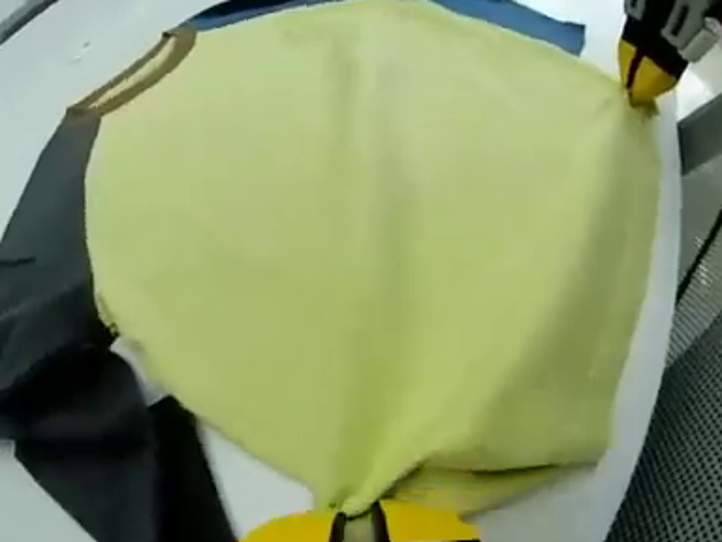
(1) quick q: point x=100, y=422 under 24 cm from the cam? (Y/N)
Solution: Y.
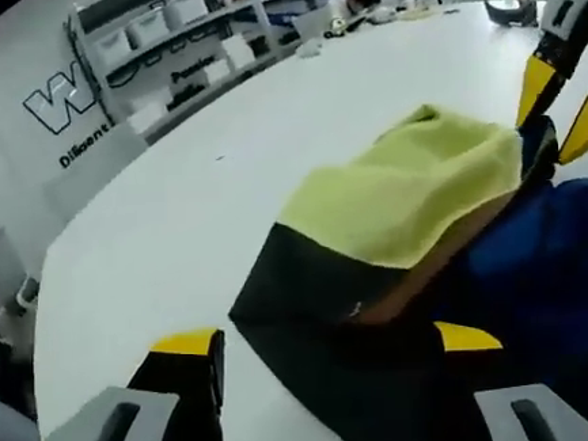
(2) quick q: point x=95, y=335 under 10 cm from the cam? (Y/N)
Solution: N.
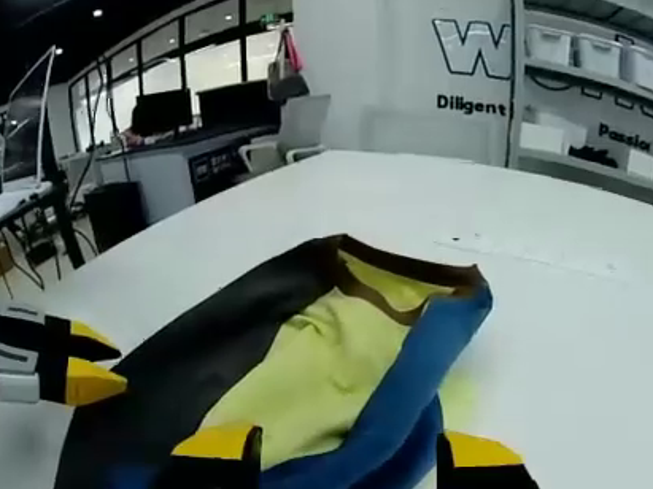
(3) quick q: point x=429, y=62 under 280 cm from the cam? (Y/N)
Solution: Y.
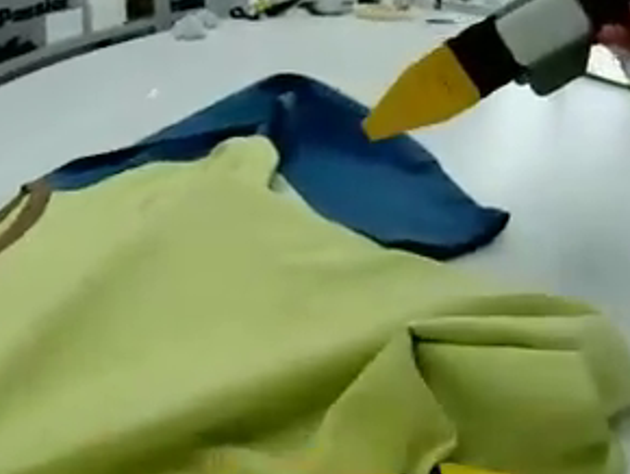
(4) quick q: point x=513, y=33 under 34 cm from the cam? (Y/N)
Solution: Y.
